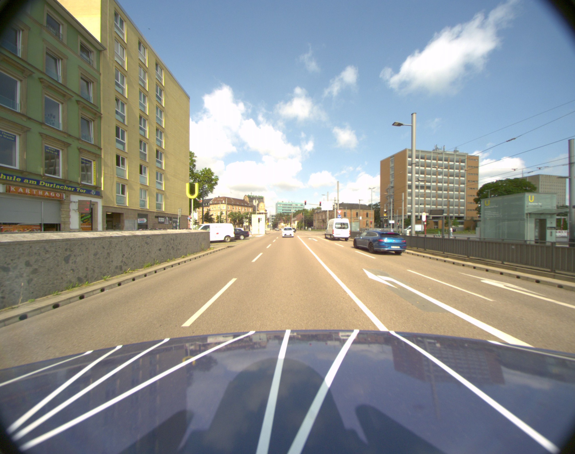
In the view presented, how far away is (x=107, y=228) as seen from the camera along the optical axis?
20137 mm

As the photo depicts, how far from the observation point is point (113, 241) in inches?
240

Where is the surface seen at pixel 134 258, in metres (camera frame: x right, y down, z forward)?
(-5.27, 0.99, 6.89)

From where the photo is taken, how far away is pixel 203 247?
12.5 m

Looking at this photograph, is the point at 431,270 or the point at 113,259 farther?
the point at 431,270

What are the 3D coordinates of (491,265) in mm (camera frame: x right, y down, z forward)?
(8029, 1435, 8010)

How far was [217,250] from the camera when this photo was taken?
13.5 m

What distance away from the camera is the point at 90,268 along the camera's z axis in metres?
5.37

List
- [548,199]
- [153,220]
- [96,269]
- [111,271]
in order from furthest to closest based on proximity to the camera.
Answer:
[153,220] > [548,199] > [111,271] > [96,269]

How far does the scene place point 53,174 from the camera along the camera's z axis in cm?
1713

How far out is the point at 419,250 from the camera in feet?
29.4

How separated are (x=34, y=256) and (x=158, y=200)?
79.7ft

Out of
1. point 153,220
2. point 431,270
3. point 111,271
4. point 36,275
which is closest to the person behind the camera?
point 36,275

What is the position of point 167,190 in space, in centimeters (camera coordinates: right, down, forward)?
(-1625, -518, 2701)

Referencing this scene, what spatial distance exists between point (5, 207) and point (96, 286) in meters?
13.5

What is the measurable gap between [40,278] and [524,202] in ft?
89.7

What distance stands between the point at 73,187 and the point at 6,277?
16641mm

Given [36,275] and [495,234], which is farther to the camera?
[495,234]

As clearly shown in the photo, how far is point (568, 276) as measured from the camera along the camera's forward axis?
18.9ft

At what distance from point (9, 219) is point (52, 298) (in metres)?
13.9

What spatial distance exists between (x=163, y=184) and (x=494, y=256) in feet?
102

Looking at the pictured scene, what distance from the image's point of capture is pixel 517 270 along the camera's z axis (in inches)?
279

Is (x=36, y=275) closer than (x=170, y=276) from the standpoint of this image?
Yes
